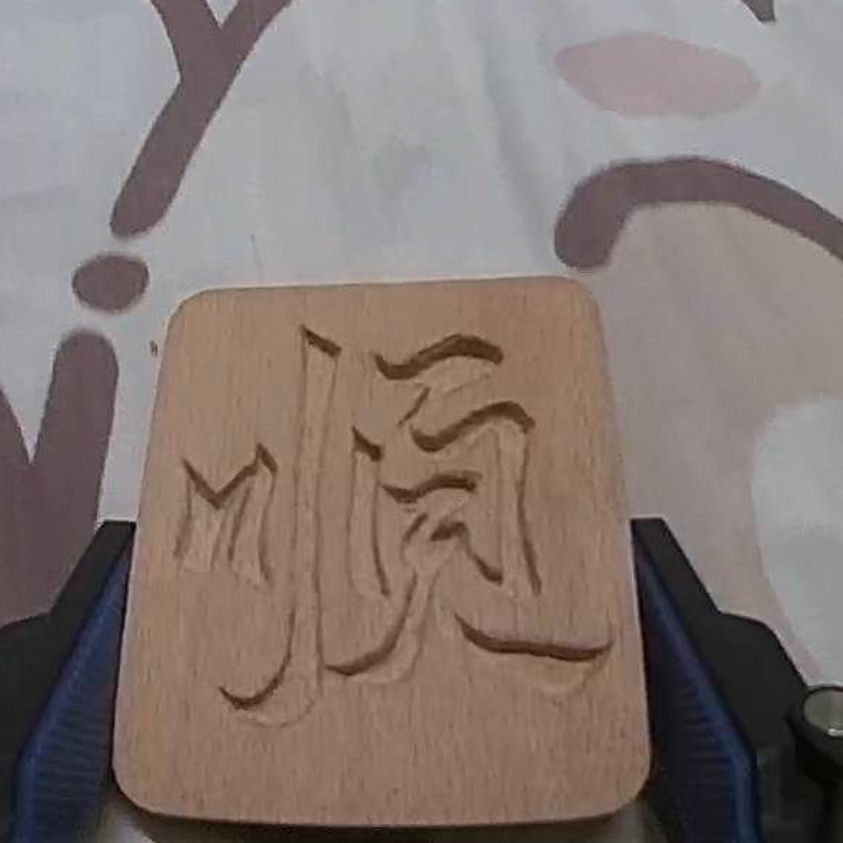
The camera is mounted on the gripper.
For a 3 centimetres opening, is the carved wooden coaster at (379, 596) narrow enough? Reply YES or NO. NO
